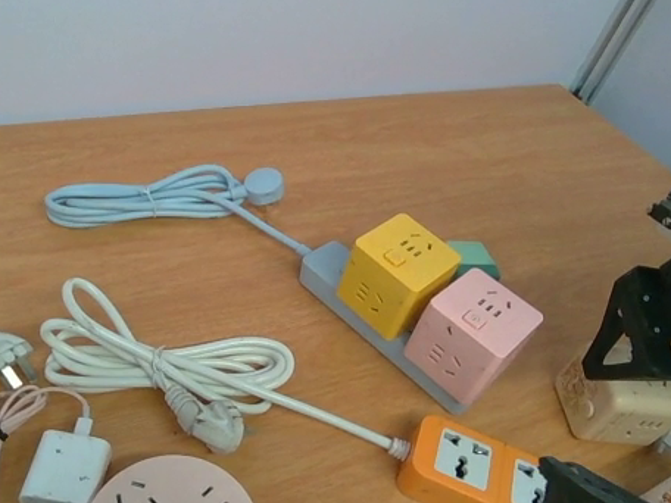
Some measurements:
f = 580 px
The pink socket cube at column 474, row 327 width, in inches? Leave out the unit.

2.4

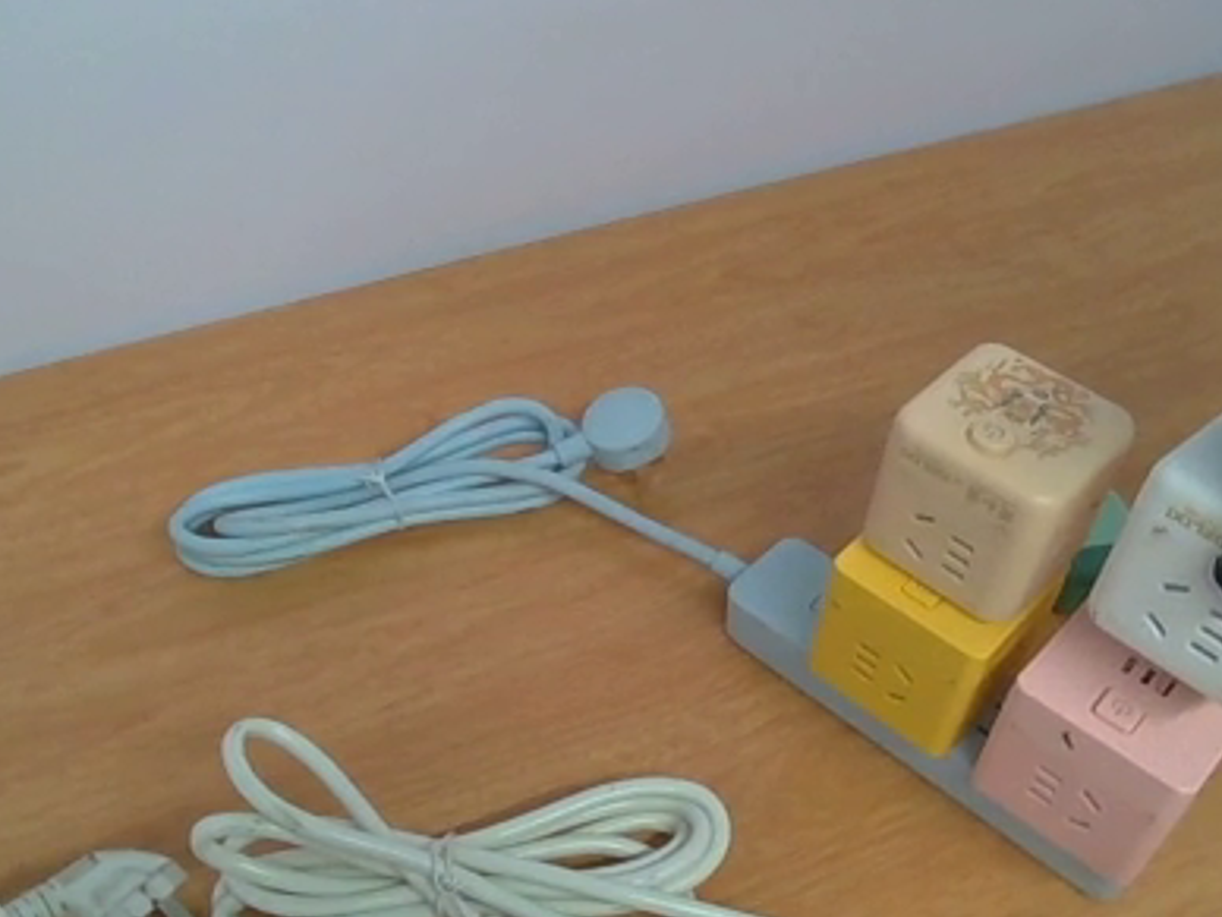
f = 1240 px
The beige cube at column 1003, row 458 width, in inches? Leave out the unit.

2.6

